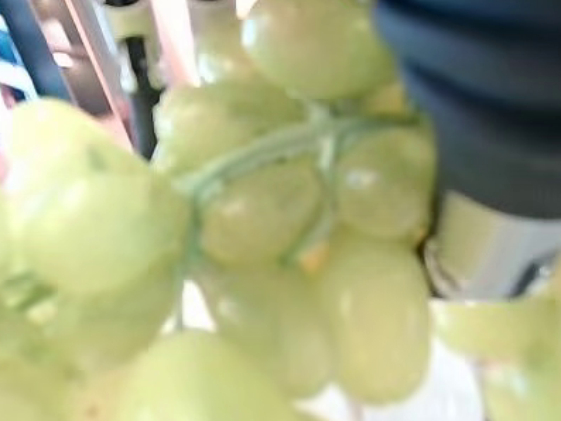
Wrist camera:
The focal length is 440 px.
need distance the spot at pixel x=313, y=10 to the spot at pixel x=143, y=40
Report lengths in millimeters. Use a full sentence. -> The distance separating the spot at pixel x=313, y=10 and the spot at pixel x=143, y=40 is roughly 79 mm.
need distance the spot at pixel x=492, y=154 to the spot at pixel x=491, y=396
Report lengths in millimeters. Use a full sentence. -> The distance separating the spot at pixel x=492, y=154 and the spot at pixel x=491, y=396 is roughly 85 mm.
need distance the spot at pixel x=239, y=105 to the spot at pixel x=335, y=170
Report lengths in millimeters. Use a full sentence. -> The distance separating the spot at pixel x=239, y=105 and the spot at pixel x=335, y=170 is roughly 24 mm.
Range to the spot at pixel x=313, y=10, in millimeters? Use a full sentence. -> Judging by eye, the spot at pixel x=313, y=10 is 78 mm from the camera.
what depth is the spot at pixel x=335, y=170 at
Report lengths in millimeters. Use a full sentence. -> The spot at pixel x=335, y=170 has a depth from the camera of 86 mm.
